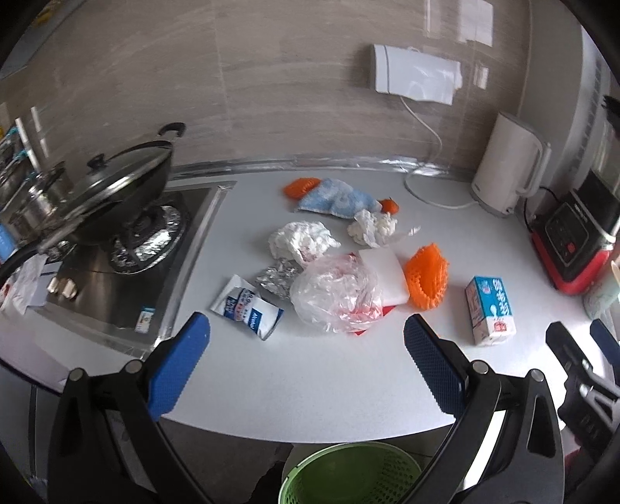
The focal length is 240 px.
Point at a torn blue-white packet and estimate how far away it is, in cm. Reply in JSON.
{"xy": [247, 306], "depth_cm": 30.9}
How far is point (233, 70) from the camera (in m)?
0.40
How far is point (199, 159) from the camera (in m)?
0.58
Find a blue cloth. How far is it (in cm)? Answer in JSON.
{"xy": [337, 197], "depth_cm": 45.4}
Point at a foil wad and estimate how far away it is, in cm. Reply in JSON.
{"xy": [277, 278], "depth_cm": 37.0}
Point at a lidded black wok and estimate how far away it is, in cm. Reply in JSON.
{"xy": [120, 183], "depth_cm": 25.9}
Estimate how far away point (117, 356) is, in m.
0.27
